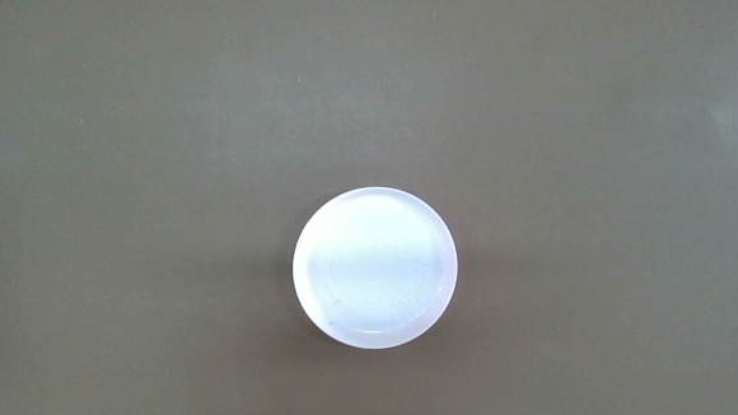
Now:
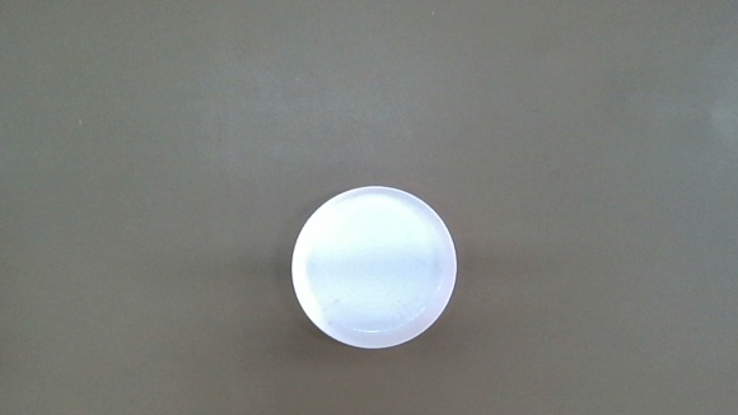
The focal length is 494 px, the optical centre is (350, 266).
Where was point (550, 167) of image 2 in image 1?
[551, 168]
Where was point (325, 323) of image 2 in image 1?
[325, 324]
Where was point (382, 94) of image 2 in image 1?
[383, 95]
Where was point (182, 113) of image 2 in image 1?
[184, 113]
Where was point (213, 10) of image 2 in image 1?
[215, 10]
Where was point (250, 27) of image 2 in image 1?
[251, 27]
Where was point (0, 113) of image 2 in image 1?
[2, 113]
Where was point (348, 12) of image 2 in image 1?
[349, 12]
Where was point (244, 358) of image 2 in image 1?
[245, 358]
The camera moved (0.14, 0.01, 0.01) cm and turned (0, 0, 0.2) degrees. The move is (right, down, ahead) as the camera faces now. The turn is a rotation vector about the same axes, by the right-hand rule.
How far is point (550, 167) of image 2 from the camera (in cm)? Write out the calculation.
Match in image 1: (551, 168)
Lens distortion: small
Corrected for the turn = (551, 168) rotated by (0, 0, -0.2) degrees = (551, 167)
Shift in x = 551 − 550 = 1 px, too small to triangulate
Depth by eye ≈ 55.6 cm
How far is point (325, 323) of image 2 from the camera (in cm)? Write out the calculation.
Match in image 1: (325, 324)
Lens distortion: small
Corrected for the turn = (325, 324) rotated by (0, 0, -0.2) degrees = (325, 324)
Shift in y = 324 − 323 = 1 px, too small to triangulate
Depth by eye ≈ 56.9 cm
